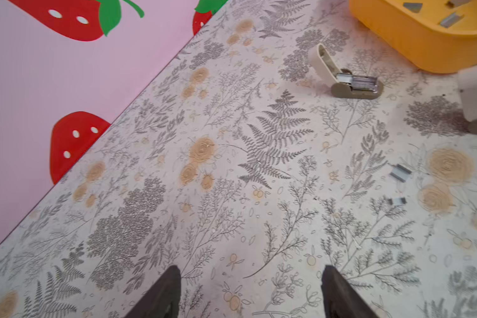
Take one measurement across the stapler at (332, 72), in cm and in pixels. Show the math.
Actual size ≈ 10.5 cm
Edges: (308, 58), (374, 98)
Apparent size = sqrt((374 - 308)^2 + (98 - 58)^2) = 77 px
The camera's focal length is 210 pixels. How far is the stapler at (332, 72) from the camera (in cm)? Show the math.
Depth = focal length * actual size / apparent size = 210 * 10.5 / 77 = 28.6 cm
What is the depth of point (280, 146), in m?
0.302
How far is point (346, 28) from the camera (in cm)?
36.7
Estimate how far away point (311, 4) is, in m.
0.426
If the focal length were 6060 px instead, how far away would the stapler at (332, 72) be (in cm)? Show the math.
Depth = focal length * actual size / apparent size = 6060 * 10.5 / 77 = 826.4 cm
